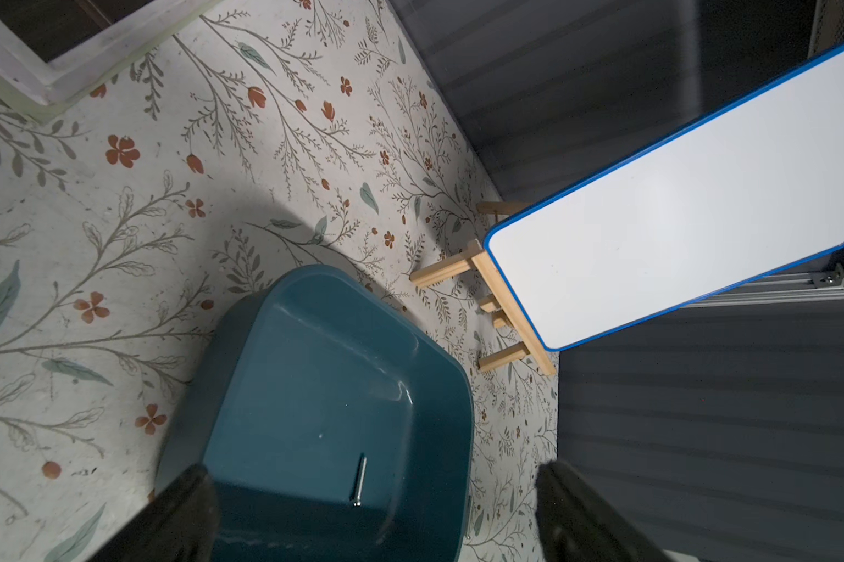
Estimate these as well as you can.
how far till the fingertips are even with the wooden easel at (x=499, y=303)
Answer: Something like 10.1 inches.
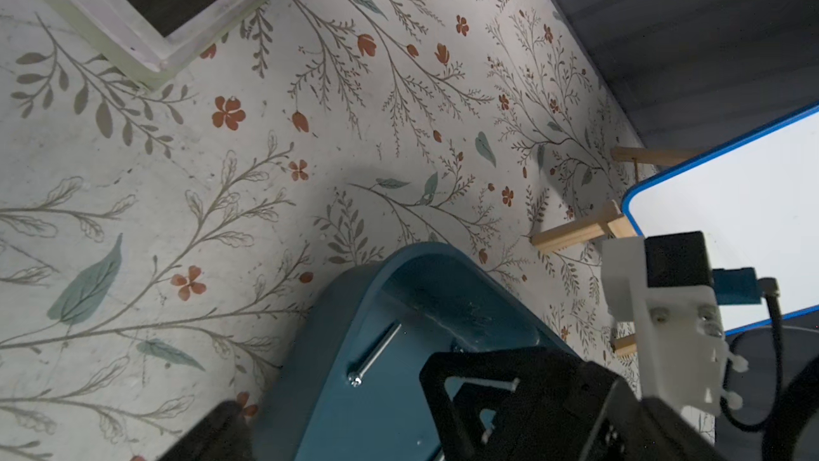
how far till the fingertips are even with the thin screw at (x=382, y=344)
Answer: Something like 4.8 inches.
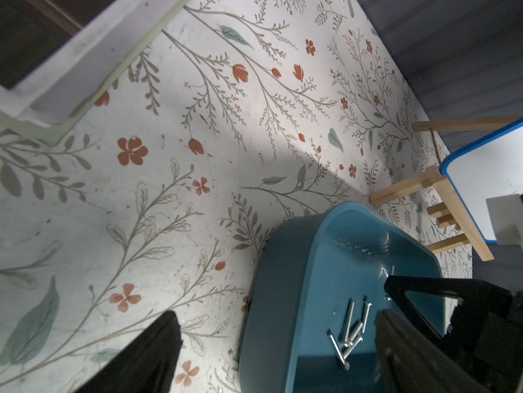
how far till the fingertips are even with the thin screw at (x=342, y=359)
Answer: Something like 2.5 inches.
